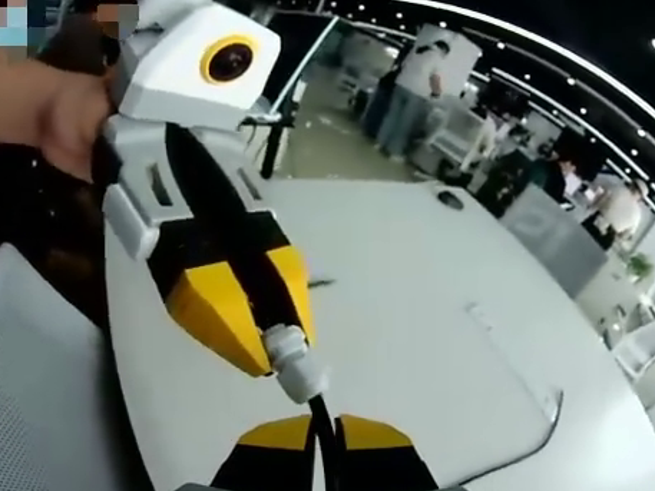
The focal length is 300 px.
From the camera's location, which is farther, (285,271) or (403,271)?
(403,271)

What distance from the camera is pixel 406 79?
3140 millimetres

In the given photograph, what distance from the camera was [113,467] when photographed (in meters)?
0.179

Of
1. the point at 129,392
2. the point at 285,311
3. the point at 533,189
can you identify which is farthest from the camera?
the point at 533,189

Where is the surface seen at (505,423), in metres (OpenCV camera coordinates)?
(0.288, 0.274, 0.360)

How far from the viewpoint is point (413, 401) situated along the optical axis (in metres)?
0.355

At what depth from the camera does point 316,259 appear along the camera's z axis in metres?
0.509

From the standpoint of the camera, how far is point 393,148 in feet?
10.938

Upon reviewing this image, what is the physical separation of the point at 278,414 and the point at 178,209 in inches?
10.55

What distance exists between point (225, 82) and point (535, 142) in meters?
5.098

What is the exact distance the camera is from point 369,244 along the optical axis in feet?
1.963

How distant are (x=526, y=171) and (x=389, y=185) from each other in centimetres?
197.2

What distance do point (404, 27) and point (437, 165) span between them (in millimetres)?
3456

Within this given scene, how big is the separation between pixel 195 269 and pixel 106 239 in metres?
0.409

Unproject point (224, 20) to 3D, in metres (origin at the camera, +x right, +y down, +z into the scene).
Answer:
(-0.042, -0.097, 0.097)

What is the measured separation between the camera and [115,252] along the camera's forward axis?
373 millimetres

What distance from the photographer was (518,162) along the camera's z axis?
7.168 ft

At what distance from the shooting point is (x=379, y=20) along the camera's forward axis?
444.1cm

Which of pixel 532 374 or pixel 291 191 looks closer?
pixel 532 374

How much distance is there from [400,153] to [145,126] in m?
3.512

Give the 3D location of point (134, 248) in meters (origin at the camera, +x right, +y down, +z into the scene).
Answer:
(-0.074, 0.000, 0.099)

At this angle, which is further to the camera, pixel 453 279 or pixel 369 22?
pixel 369 22

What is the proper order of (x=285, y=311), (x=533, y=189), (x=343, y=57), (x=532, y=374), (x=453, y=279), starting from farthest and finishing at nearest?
(x=343, y=57) > (x=533, y=189) > (x=453, y=279) > (x=532, y=374) > (x=285, y=311)
